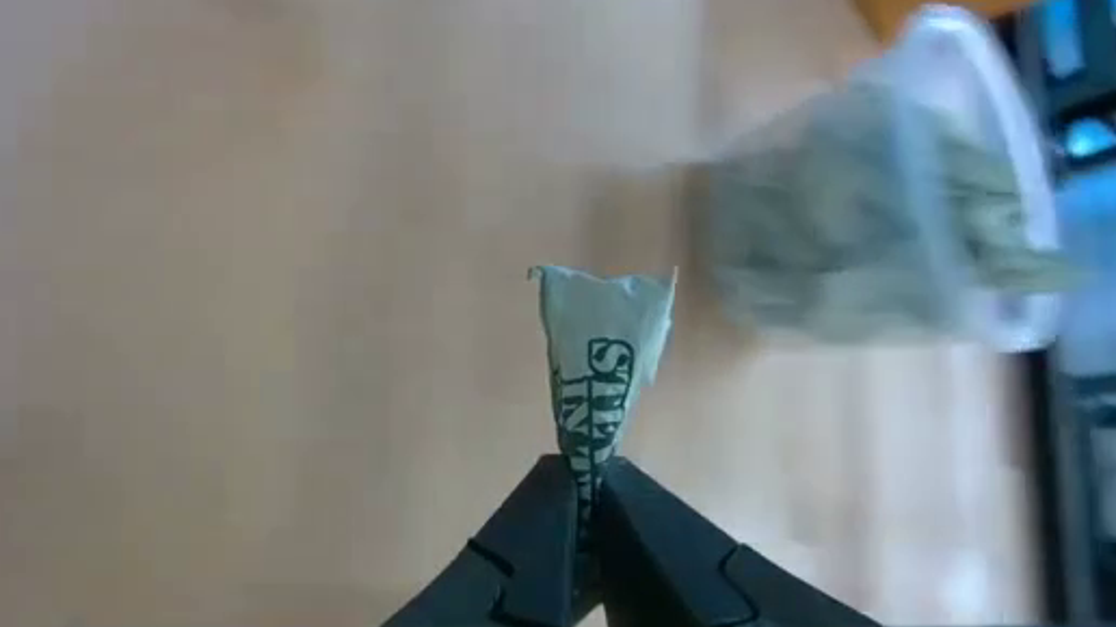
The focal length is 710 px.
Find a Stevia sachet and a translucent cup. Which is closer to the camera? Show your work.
Stevia sachet: pixel (604, 368), depth ≈ 10.6 cm
Translucent cup: pixel (883, 184), depth ≈ 19.2 cm
Comparison: 10.6 < 19.2
Closer to the camera: Stevia sachet
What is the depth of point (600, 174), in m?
0.23
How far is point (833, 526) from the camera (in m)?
0.29
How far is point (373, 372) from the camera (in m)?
0.17
